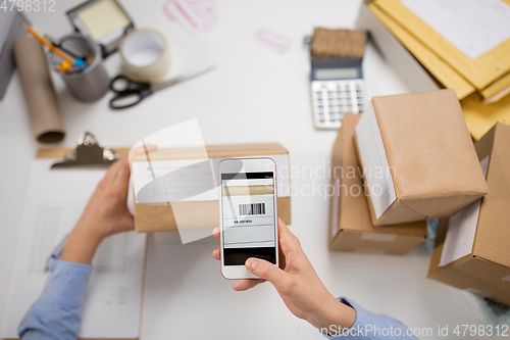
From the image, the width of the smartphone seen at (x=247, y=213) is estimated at 6.9 cm.
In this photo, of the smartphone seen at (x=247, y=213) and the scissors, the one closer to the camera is the smartphone.
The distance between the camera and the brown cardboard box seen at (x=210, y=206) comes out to 48.4 cm.
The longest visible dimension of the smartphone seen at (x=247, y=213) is 14.1 cm.
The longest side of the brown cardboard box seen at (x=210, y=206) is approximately 21.1 cm.
